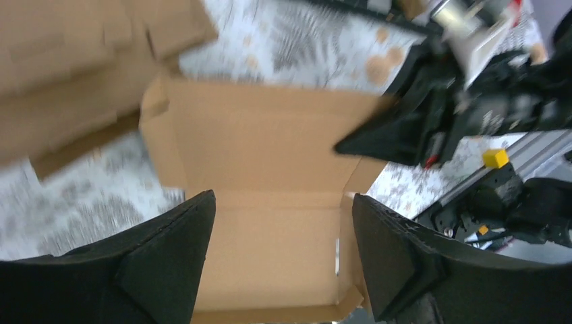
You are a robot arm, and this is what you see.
For the plain brown cardboard paper box seen at [241, 138], what's the left/right correction for the gripper? (in centimeters) Reply in plain English.
Answer:
For the plain brown cardboard paper box seen at [241, 138]: 4.3 cm to the left.
The plain brown cardboard paper box seen at [241, 138]: how far in front of the fingers, along the direction the hand points? (in centimeters) Reply in plain English.
Answer:
Around 12.1 cm to go.
